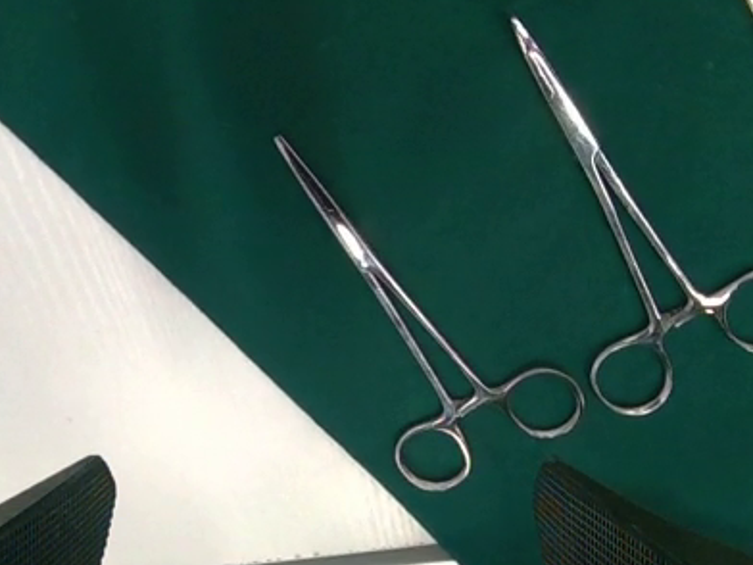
Give the lateral move that would center the gripper on the forceps located at [423, 321]. [cm] Just the number. Positive means left.
Answer: -2.9
how far is the forceps located at [423, 321] in front of gripper along the direction its pointing
[cm] Just the number.
Answer: 7.5
